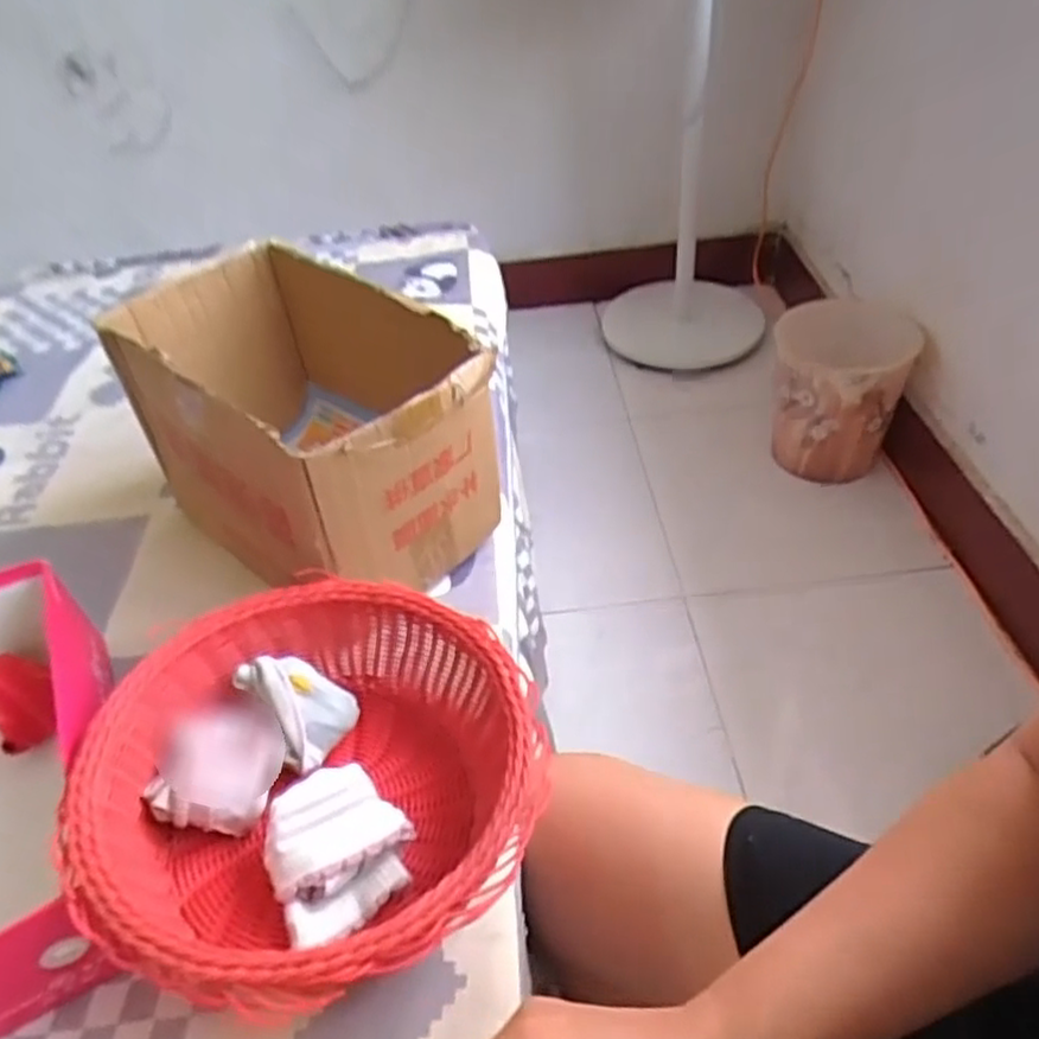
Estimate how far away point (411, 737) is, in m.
0.475
